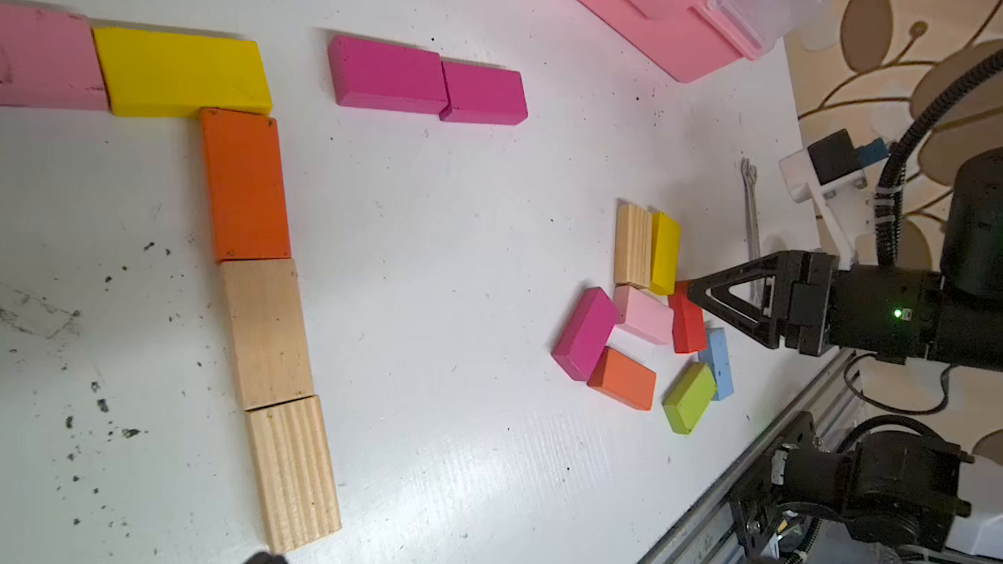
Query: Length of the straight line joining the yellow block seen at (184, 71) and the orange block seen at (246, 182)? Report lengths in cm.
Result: 4.6
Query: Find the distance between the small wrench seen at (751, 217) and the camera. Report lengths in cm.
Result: 50.9
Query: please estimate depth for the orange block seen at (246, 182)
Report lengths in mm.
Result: 202
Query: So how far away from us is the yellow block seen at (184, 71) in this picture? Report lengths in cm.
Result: 19.1
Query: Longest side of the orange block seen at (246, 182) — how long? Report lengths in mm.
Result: 60
